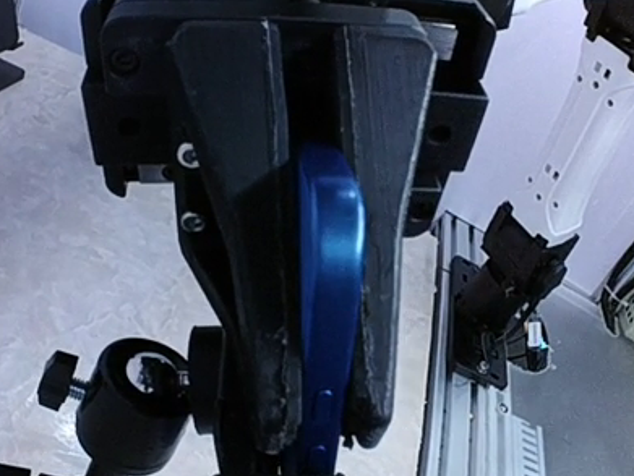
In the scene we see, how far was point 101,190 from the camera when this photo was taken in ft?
1.680

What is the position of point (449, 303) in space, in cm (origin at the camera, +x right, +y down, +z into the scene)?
(14.8, 7.2, 62.2)

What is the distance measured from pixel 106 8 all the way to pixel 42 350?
11.96 inches

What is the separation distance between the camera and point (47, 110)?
571 mm

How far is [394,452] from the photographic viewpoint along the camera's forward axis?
42.6 cm

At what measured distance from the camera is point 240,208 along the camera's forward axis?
9.3 cm

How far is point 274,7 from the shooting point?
114 millimetres

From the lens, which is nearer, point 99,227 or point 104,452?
point 104,452

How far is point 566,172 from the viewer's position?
18.95 inches

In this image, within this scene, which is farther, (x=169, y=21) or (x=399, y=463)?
(x=399, y=463)

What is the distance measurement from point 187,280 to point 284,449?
397mm

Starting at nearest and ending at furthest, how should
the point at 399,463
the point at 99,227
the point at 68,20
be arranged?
the point at 399,463 → the point at 99,227 → the point at 68,20

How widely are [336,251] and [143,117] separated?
76 millimetres

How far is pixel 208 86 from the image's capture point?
0.099m

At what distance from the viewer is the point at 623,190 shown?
0.723 meters

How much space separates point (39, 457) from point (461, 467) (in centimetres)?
32.5

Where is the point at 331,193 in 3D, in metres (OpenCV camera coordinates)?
(0.002, -0.006, 0.080)

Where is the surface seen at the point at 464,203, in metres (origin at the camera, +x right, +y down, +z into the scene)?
(0.211, -0.050, 0.802)

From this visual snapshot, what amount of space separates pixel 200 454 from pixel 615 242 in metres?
0.671

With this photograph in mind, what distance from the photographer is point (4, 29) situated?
543 mm

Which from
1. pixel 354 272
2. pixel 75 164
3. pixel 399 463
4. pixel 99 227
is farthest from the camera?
pixel 75 164

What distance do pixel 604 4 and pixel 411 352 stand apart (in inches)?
13.74

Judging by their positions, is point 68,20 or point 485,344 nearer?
point 485,344
